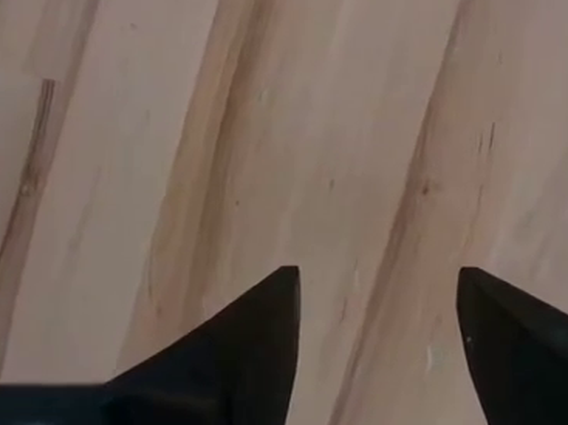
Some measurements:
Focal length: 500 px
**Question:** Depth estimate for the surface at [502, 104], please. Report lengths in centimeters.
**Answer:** 20.5 cm

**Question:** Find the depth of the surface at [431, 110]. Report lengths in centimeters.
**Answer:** 20.4 cm

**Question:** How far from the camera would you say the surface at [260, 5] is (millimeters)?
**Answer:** 198 mm

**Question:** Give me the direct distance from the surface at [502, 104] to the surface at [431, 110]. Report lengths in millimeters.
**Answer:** 32 mm

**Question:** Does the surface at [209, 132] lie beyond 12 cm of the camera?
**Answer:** Yes

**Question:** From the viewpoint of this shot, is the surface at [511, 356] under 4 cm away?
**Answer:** No

